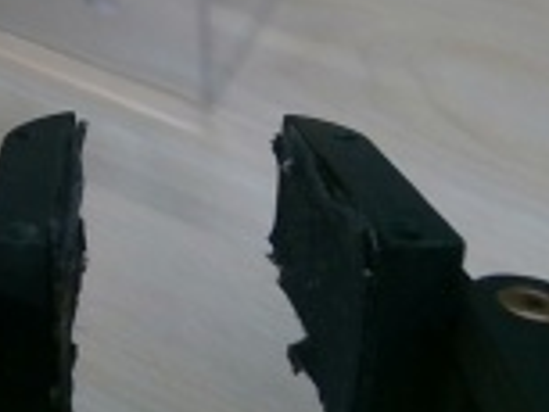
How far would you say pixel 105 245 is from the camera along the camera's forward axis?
0.632ft

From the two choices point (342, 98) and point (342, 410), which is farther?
point (342, 98)

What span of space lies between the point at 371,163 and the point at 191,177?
11.5 cm

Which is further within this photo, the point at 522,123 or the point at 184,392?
the point at 522,123

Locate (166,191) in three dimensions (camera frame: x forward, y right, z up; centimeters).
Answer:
(20.1, -2.8, 0.4)

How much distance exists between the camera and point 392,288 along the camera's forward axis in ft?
0.258

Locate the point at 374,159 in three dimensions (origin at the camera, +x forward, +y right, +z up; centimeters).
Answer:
(9.4, 1.1, 0.6)

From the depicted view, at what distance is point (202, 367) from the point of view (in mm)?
182

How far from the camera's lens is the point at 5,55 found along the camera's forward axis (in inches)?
8.53

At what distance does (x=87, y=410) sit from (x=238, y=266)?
0.049 metres

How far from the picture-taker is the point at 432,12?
9.24 inches

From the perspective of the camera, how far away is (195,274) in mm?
192

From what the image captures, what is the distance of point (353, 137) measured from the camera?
0.325 feet

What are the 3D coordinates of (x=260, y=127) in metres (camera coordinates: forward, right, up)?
(0.212, -0.004, 0.021)

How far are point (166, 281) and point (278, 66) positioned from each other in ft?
0.234

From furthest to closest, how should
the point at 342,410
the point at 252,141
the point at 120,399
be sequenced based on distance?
the point at 252,141, the point at 120,399, the point at 342,410

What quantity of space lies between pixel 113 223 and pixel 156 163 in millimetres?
21

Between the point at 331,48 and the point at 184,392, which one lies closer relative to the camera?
the point at 184,392

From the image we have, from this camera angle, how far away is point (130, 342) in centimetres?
18.2

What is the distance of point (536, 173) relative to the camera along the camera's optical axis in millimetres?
213

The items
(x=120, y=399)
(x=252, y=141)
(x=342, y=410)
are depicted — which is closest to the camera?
(x=342, y=410)

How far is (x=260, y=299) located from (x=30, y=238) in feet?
0.398

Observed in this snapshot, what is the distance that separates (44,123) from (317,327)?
4.3 cm
